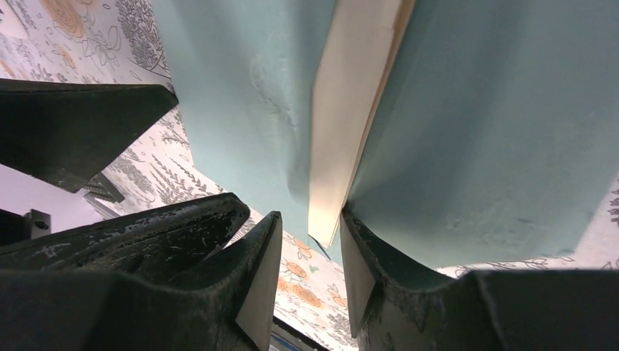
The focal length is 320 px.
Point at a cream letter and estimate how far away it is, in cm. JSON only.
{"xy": [343, 110], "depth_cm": 10.7}
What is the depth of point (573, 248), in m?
0.094
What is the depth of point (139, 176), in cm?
31.1
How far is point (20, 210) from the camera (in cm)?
57.2
